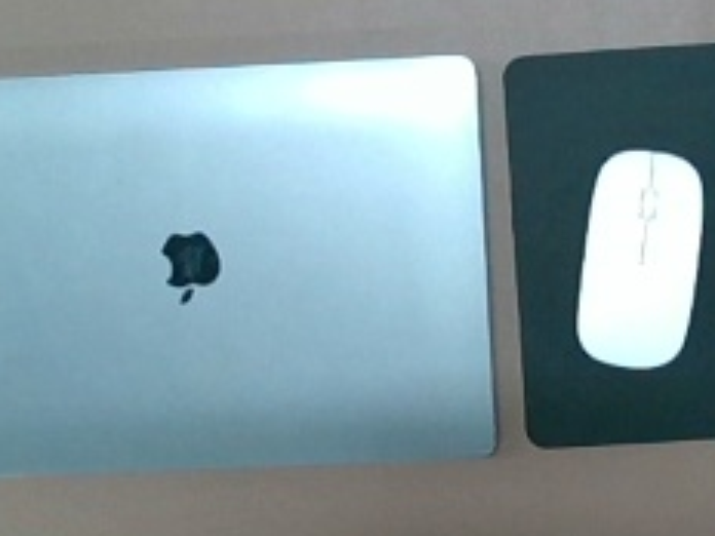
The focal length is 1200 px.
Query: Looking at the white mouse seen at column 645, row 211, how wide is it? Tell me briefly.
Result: Looks like 60 millimeters.
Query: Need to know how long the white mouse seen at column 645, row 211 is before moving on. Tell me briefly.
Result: Around 115 millimeters long.
